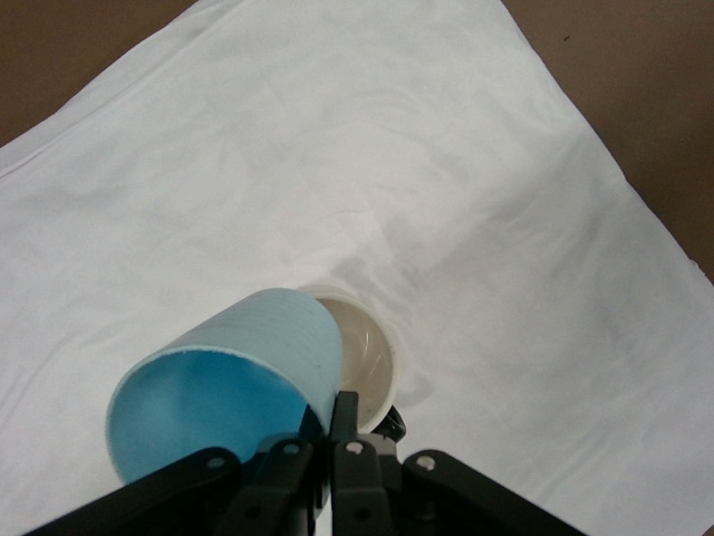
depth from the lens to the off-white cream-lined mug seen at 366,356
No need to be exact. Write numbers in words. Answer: thirty-one centimetres
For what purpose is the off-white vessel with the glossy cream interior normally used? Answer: It is normally used for holding and drinking beverages.
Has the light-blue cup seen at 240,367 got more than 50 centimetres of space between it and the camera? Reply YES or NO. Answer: NO
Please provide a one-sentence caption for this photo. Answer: A black gripper holds a light-blue cup over a white cloth.
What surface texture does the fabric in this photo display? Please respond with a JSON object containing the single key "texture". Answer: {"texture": "wrinkled"}
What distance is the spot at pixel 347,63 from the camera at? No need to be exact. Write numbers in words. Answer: thirty-four centimetres
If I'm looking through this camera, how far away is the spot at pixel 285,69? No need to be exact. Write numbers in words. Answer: thirty-four centimetres
